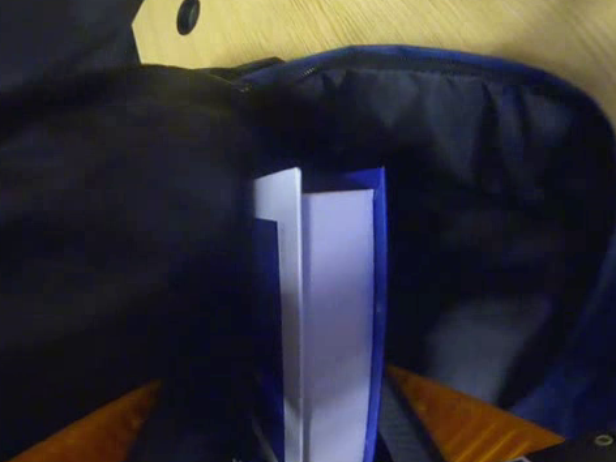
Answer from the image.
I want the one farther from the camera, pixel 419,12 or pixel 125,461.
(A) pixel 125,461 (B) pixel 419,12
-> (B)
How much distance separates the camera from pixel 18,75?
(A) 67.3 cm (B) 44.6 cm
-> (B)
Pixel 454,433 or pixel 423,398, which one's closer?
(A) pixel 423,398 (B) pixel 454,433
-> (B)
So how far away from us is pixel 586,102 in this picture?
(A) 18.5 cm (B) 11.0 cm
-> (A)
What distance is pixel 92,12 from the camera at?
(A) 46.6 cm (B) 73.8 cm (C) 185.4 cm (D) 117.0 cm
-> (A)
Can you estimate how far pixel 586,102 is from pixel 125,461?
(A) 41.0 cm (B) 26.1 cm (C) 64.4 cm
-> (B)
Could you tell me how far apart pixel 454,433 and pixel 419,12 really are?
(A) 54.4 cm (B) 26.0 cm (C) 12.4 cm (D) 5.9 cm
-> (B)
